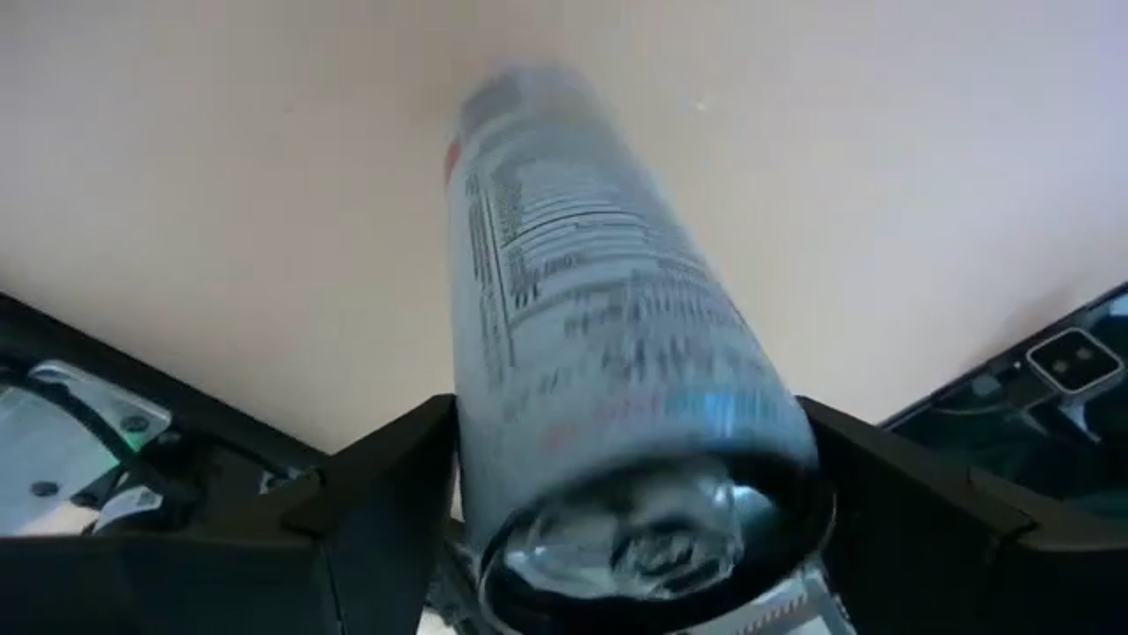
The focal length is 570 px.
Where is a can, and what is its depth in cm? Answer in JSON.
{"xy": [647, 496], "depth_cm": 7.4}
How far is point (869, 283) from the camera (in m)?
0.364
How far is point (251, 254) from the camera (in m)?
0.216
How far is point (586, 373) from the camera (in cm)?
8.1
